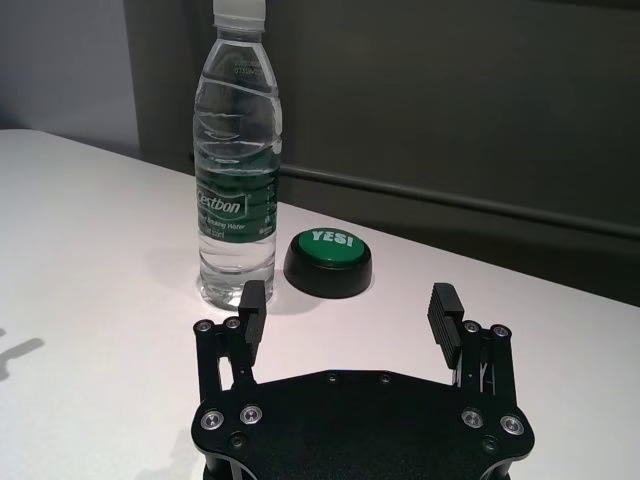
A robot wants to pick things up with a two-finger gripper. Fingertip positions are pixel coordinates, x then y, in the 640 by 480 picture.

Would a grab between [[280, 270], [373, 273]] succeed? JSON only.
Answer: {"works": false, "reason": "blocked"}

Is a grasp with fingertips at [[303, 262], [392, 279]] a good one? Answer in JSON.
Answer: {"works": false, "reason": "finger_hits_object"}

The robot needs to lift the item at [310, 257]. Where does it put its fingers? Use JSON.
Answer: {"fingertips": [[282, 259], [373, 280]]}

